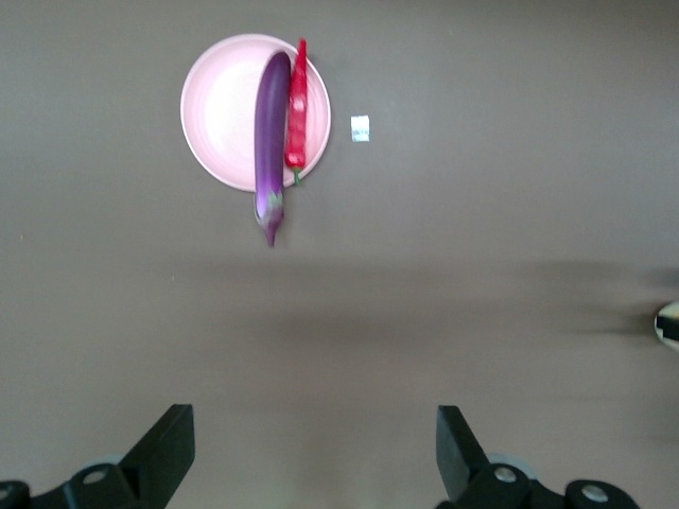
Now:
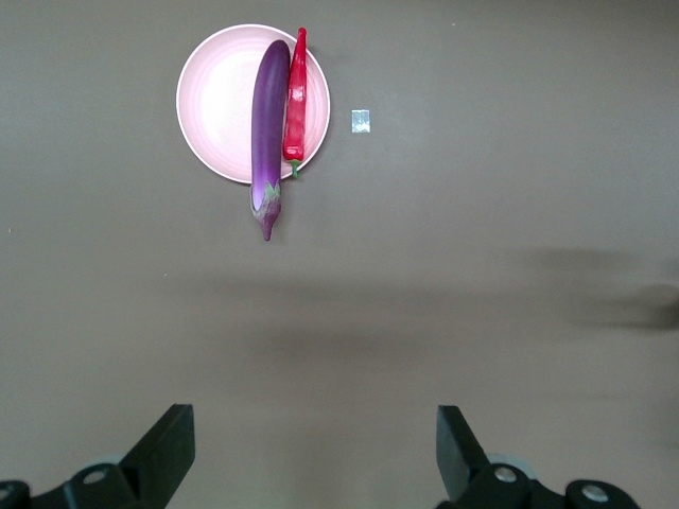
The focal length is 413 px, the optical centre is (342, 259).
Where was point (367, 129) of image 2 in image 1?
[366, 136]
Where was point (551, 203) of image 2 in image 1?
[545, 206]
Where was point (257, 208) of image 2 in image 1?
[261, 216]
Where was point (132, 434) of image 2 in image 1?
[143, 430]
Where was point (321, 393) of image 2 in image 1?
[325, 391]
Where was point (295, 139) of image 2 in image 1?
[296, 147]
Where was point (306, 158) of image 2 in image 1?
[307, 165]
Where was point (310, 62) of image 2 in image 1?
[310, 71]
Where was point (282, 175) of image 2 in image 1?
[284, 182]
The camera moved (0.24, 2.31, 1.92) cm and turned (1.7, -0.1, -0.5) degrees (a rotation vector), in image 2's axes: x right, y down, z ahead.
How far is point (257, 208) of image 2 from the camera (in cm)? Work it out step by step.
Match in image 1: (261, 216)
Lens distortion: small
Without the rotation = (261, 216) rotated by (-1.7, 0.1, 0.5) degrees = (262, 228)
Shift in y = 228 - 208 = 20 px
Pixels from centre = 228 - 259 = -31 px
Depth = (focal length * move down - pixels from centre * move ahead) / shift = (413 * 2.31 - (-31) * 1.92) / 20 = (954.03 - (-59.52)) / 20 = 1013.55 / 20 = 50.7 cm
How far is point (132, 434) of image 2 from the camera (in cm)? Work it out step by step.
Match in image 1: (143, 430)
Lens distortion: small
Without the rotation = (143, 430) rotated by (-1.7, 0.1, 0.5) degrees = (140, 443)
Shift in y = 443 - 434 = 9 px, too small to triangulate
Depth ≈ 62.1 cm
